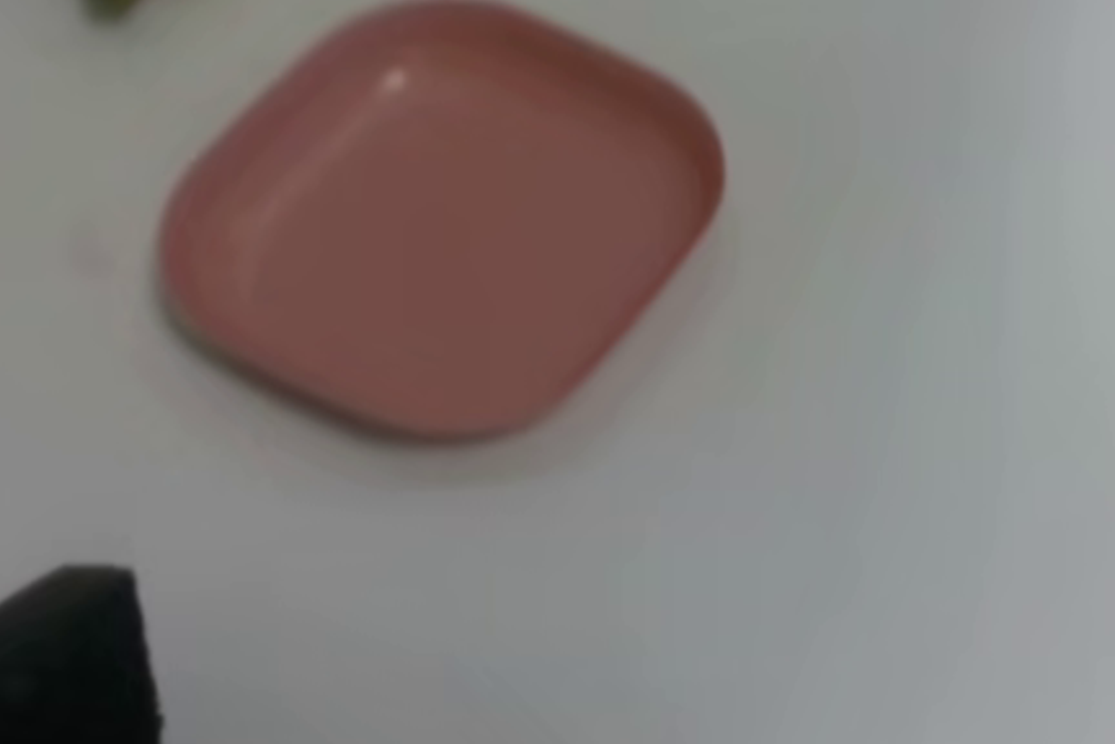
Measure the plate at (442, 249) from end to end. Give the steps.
True size ≈ 13.3 cm
Endpoints: (290, 390), (583, 39)
Apparent size = √((583 - 290)² + (390 - 39)²) = 457 px
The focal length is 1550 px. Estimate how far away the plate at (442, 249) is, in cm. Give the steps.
Distance = focal length · true size / apparent size = 1550 · 13.3 / 457 = 45.1 cm
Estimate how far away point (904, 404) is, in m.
0.417
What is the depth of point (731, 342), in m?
0.429
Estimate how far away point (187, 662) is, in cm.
38.1
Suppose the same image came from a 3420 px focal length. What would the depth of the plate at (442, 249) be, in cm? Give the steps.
Distance = focal length · true size / apparent size = 3420 · 13.3 / 457 = 99.5 cm
